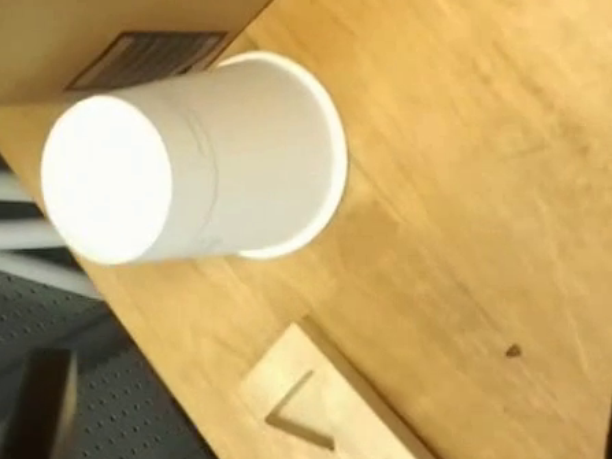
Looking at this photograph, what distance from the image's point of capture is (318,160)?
1.365ft

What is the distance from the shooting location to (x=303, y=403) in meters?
0.447

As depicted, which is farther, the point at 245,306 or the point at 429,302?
the point at 245,306

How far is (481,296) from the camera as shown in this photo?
16.12 inches

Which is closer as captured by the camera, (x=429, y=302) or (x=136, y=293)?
(x=429, y=302)

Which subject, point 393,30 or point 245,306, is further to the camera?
point 245,306

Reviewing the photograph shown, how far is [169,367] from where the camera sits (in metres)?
0.490

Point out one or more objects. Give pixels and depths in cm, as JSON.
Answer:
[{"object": "upturned white cup", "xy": [208, 158], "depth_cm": 35.8}]

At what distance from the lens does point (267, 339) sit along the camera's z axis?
1.509 ft

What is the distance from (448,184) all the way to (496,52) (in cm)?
5.3

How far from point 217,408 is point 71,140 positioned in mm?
176

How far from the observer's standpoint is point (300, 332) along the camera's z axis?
43.6 cm

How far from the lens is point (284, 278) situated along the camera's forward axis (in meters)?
0.452

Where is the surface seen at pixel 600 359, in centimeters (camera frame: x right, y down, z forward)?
(10.7, 4.8, 39.1)

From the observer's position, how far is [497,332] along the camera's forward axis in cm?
40.9

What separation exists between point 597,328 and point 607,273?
0.83 inches

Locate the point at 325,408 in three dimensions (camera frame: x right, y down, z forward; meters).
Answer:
(0.007, 0.078, 0.442)

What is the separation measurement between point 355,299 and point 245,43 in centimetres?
12.2
